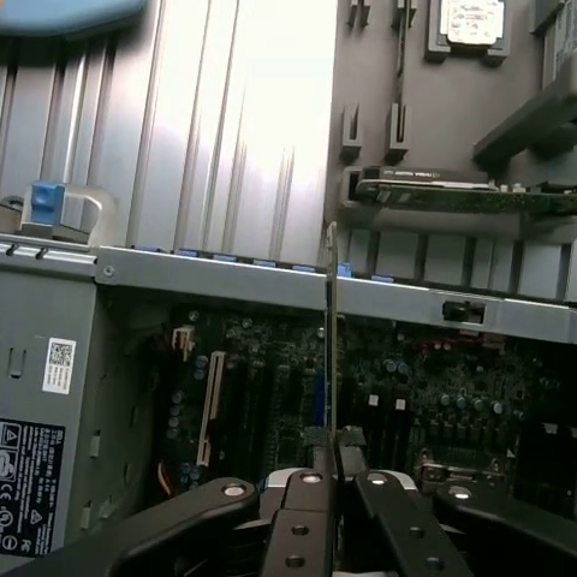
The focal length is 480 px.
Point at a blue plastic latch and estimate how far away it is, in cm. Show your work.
Location: (47, 198)
Edges: (44, 223), (49, 183)
Apparent size = sqrt((49 - 44)^2 + (223 - 183)^2) = 40 px
Physical size ≈ 2.0 cm
Distance from the camera = focal length * physical size / apparent size = 480 * 2.0 / 40 = 24.0 cm
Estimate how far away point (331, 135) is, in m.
0.383
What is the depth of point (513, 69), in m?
0.382
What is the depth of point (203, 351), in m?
0.368
